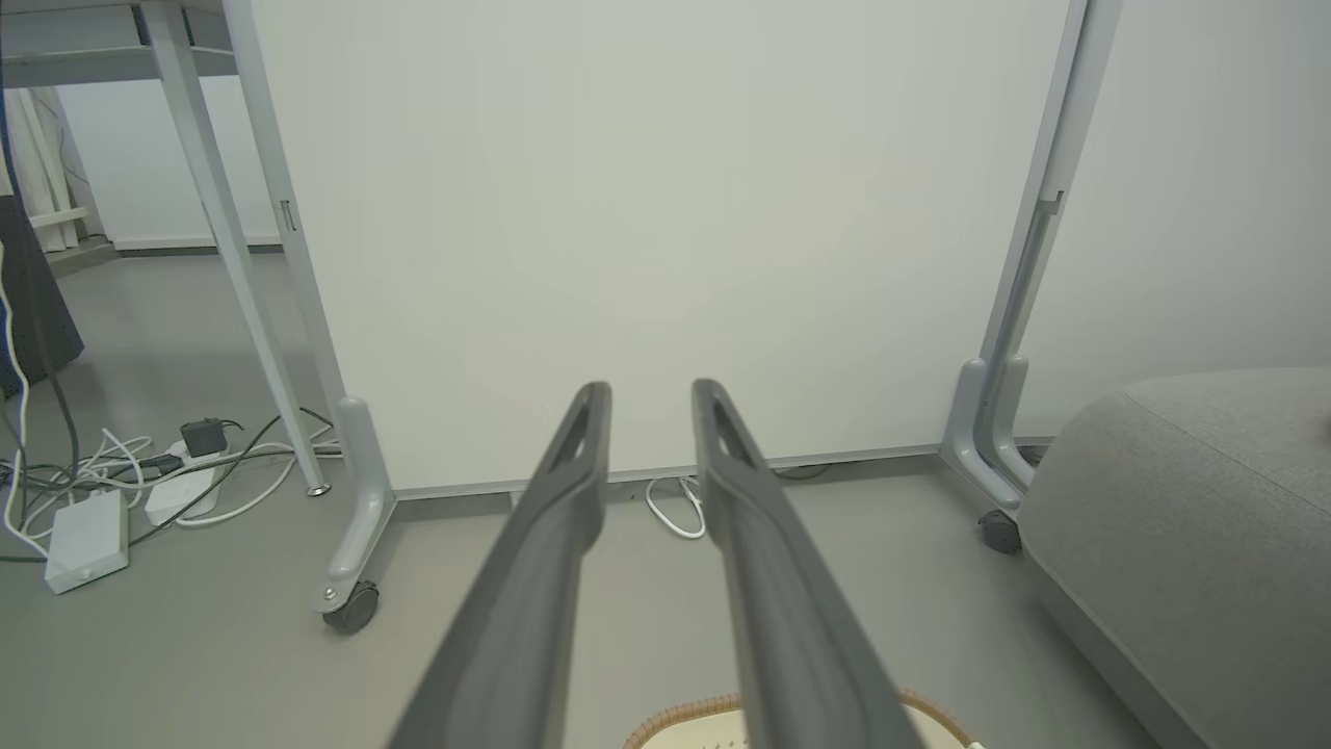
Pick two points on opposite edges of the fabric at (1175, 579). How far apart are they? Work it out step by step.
True span ~ 32.1 cm
Edge pixels: (1175, 378), (1175, 711)
Span in pixels = 711 - 378 = 333 px
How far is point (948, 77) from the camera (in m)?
0.63
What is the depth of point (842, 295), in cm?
74.0
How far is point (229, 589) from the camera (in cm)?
70.0
